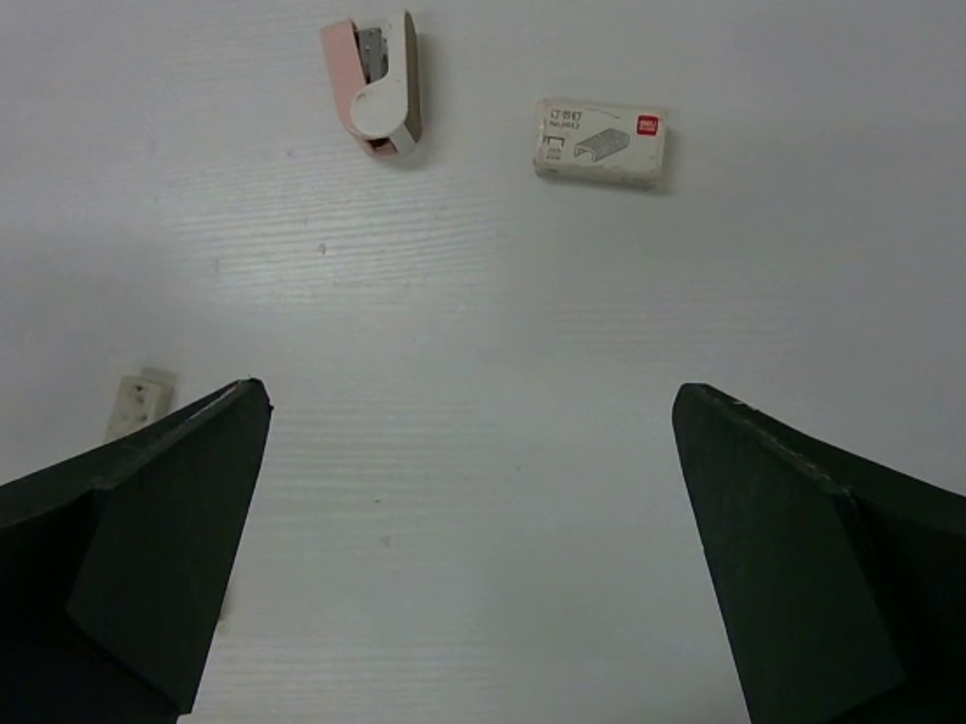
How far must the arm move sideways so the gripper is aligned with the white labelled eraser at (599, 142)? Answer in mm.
55 right
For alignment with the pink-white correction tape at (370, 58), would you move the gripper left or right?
left
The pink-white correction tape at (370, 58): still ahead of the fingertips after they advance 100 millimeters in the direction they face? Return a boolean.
True
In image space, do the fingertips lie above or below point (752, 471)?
Above
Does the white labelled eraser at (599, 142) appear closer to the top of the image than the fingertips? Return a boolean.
True
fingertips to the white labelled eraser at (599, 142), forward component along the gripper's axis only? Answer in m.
0.158
